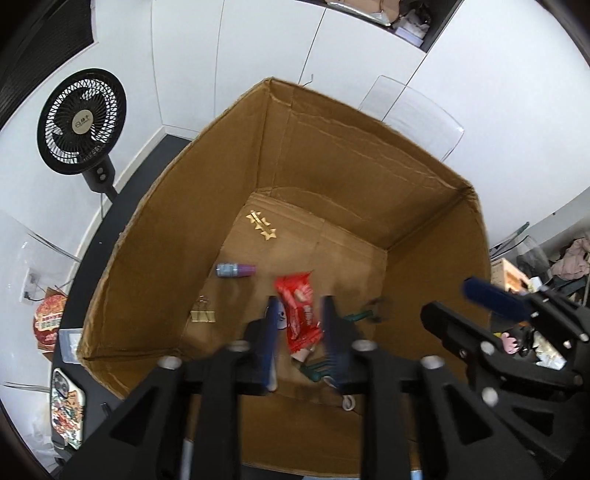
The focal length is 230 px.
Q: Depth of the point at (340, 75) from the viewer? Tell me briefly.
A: Estimated at 757 millimeters.
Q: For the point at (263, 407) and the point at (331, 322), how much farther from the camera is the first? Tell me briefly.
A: Something like 91 millimeters.
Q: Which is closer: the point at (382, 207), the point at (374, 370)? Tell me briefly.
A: The point at (374, 370), it seems.
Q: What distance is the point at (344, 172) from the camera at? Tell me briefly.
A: Around 288 millimeters.
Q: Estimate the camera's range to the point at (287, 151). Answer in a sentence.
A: I'd estimate 286 millimeters.
